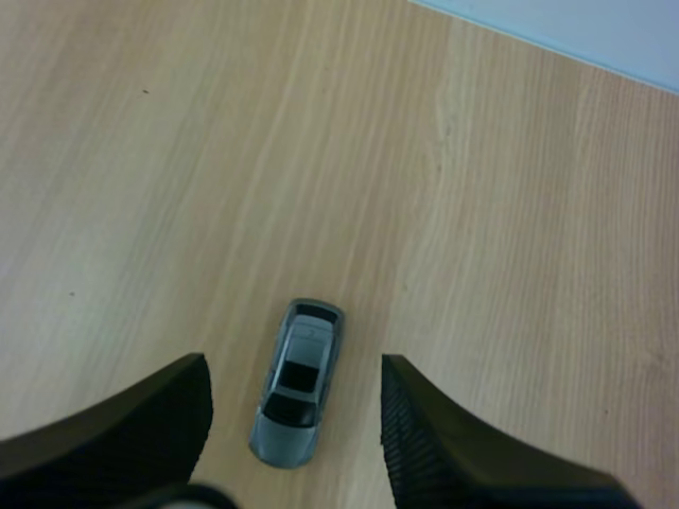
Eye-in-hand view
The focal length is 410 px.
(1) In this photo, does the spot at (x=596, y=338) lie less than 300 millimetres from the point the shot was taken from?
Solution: Yes
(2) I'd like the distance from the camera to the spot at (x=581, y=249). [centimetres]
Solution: Roughly 21.4 centimetres.
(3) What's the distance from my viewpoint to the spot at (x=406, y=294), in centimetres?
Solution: Roughly 19.5 centimetres.
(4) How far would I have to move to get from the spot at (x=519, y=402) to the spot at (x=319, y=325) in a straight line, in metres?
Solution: Straight line: 0.104 metres.
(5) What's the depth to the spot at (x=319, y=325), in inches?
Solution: I'd estimate 6.6 inches.
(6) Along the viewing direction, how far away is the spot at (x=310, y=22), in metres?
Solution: I'd estimate 0.217 metres.
